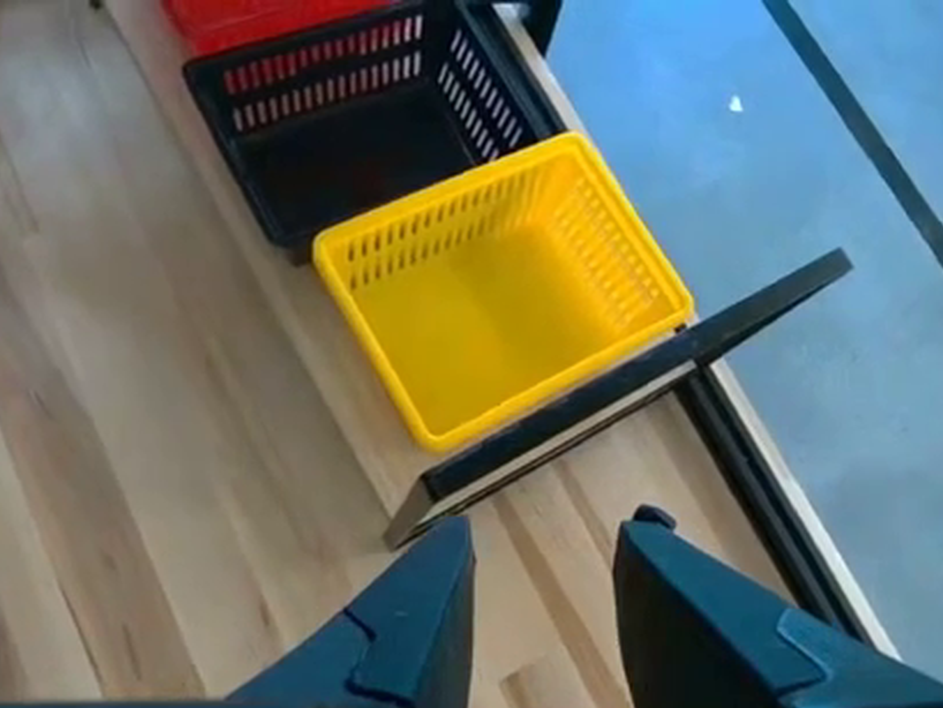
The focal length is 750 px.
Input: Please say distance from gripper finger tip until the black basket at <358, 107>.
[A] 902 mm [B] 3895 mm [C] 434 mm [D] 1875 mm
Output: [C] 434 mm
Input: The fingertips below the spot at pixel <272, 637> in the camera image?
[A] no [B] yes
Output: [A] no
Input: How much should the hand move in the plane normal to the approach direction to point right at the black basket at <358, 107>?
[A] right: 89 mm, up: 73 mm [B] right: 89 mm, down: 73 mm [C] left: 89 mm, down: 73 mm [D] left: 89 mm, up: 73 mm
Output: [D] left: 89 mm, up: 73 mm
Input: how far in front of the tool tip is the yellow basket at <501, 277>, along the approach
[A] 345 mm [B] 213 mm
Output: [A] 345 mm
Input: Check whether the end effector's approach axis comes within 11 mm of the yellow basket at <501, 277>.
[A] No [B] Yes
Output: [A] No
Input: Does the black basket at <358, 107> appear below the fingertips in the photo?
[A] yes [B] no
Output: [B] no
